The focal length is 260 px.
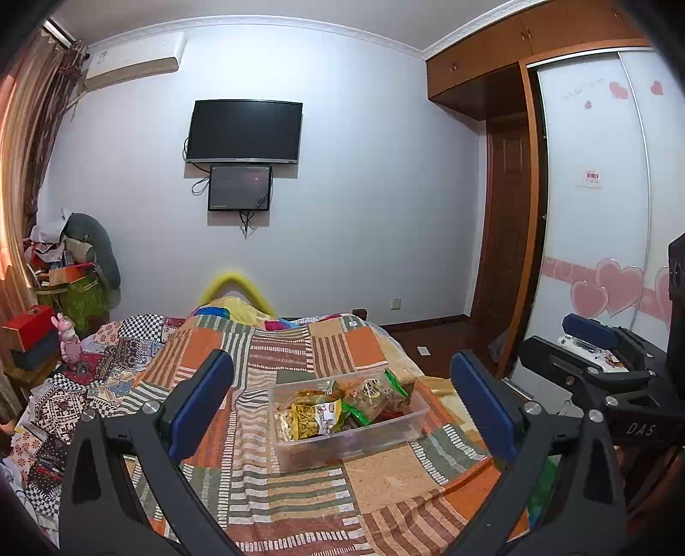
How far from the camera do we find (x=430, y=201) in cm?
200.2

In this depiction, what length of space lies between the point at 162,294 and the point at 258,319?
100.2cm

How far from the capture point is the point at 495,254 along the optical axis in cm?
202.4

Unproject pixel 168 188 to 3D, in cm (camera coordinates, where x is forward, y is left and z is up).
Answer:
(133.8, 111.0, 56.3)

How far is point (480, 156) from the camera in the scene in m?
2.067

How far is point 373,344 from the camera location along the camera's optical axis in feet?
2.737

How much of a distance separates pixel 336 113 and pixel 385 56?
0.771 meters

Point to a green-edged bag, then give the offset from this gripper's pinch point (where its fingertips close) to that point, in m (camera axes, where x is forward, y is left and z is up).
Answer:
(376, 396), offset (0.248, -0.053, -0.152)

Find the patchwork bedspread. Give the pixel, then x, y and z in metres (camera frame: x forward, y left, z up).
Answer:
(385, 479), at (0.300, -0.062, -0.300)

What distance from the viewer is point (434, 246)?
6.944 feet

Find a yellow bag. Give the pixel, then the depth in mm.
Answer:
(306, 417), 355 mm

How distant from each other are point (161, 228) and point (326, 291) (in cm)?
124.0

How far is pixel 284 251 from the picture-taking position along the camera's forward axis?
1.708 m

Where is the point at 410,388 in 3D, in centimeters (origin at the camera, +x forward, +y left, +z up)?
(41.2, -11.5, -19.1)

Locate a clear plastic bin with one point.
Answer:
(402, 431)

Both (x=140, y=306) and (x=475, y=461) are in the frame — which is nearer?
(x=475, y=461)

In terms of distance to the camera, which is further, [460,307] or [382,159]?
[460,307]

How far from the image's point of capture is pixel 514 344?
1212 mm

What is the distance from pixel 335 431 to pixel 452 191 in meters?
2.185

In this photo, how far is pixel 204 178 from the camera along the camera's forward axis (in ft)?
4.633
